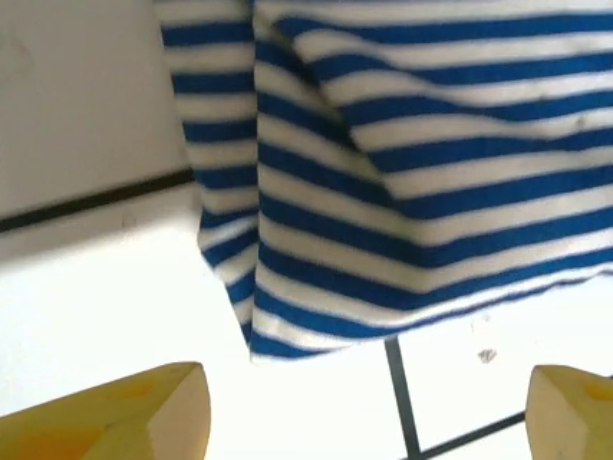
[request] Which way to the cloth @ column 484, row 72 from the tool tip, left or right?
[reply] Right.
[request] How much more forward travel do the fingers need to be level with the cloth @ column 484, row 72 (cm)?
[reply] 5.4 cm or so.
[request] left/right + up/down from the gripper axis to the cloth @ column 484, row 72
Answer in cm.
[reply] Shift 2.6 cm right and 3.9 cm up.
